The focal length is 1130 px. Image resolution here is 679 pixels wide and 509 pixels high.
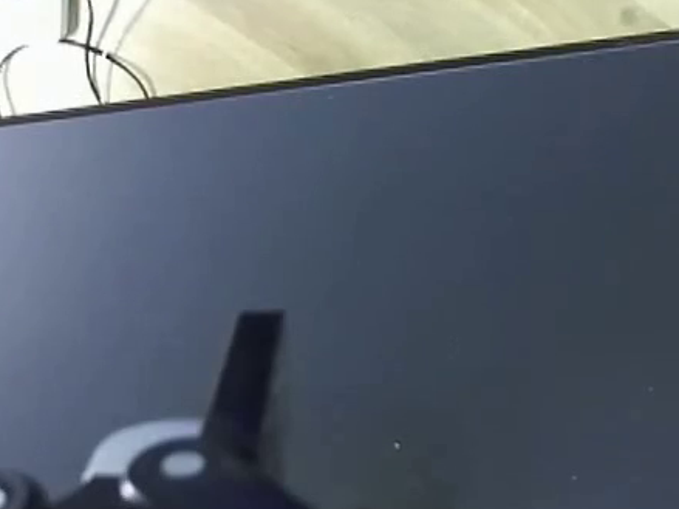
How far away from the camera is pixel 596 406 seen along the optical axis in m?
0.62

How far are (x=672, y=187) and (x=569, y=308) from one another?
0.08m

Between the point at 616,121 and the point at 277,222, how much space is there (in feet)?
0.60

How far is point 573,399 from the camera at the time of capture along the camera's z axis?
24.37 inches

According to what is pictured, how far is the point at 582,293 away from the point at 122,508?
0.51m

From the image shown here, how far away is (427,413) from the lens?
24.93 inches

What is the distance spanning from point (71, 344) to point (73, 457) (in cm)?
7.4

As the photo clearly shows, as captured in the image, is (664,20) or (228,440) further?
(664,20)

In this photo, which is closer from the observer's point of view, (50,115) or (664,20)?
(50,115)

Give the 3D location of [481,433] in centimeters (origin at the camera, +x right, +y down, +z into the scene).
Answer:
(8.0, 10.0, 63.3)

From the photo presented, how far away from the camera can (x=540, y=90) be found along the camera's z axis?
55.9cm

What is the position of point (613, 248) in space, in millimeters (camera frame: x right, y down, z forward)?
(143, -3, 584)

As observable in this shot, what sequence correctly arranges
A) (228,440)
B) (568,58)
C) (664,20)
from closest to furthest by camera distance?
(228,440)
(568,58)
(664,20)

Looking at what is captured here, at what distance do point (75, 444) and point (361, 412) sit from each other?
170 mm

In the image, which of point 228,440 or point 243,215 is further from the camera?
point 243,215

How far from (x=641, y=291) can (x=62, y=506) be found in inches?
20.04

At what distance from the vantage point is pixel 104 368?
0.65 meters

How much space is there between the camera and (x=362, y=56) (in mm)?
1433

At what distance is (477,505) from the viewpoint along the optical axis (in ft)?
2.13

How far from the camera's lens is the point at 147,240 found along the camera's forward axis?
0.62m

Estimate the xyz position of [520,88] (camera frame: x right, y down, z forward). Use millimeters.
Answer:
(90, -83, 559)

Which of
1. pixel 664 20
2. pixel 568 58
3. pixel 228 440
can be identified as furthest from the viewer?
pixel 664 20

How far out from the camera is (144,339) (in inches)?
25.15
